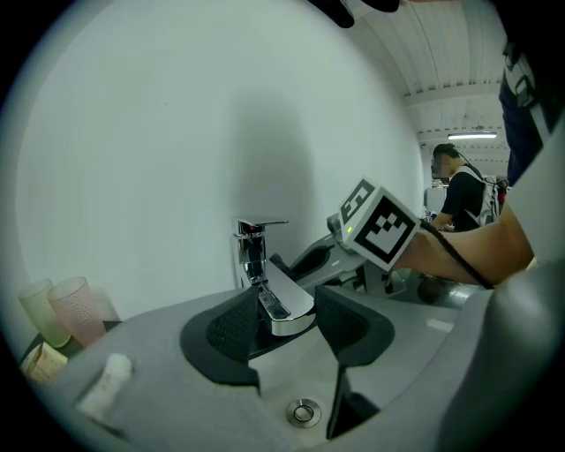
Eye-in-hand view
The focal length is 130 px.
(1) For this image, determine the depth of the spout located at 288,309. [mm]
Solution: It's 95 millimetres away.
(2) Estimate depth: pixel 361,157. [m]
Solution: Roughly 0.438 metres.
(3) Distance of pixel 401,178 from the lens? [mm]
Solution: Roughly 743 millimetres from the viewpoint.
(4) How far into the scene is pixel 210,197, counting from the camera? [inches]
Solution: Approximately 7.9 inches.
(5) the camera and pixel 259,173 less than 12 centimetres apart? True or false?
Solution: False
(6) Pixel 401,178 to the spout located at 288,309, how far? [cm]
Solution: It comes to 112.6 centimetres.
